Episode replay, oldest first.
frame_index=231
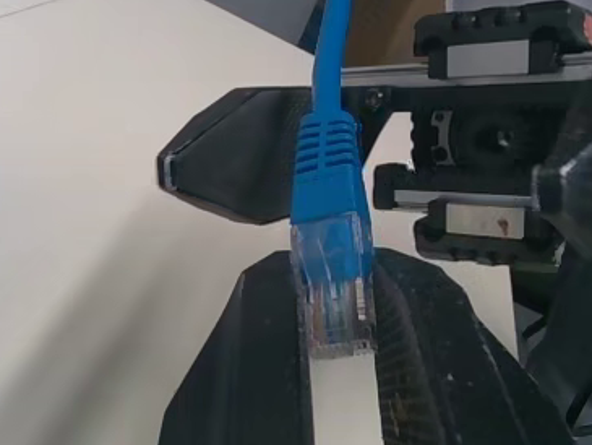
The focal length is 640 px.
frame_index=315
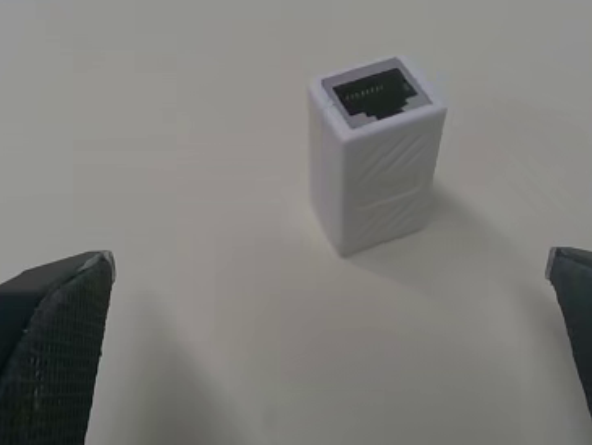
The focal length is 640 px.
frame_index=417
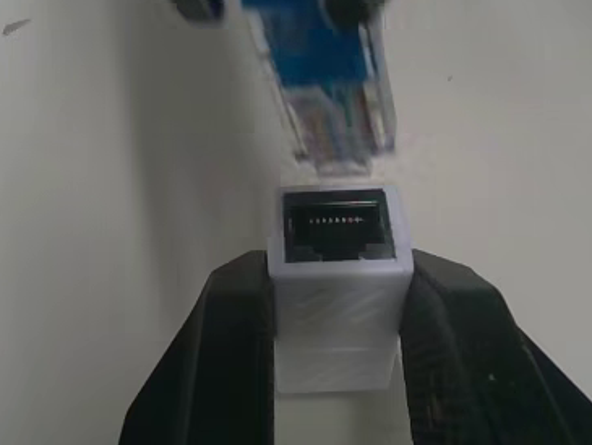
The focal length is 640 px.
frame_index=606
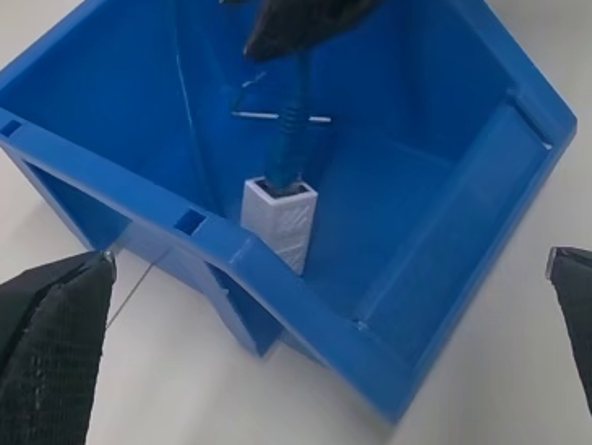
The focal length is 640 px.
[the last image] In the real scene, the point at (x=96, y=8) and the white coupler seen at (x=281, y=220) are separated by 11 cm, point to point.
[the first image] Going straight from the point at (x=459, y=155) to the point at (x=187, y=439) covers 12 cm.
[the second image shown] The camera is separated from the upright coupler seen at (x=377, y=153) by 10 cm.
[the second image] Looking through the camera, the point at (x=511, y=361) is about 11 cm away.
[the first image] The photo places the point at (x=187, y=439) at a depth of 6 cm.
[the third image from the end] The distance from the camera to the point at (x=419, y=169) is 11 cm.
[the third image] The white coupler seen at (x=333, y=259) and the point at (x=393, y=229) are 1 cm apart.
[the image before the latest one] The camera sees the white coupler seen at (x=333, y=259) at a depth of 9 cm.
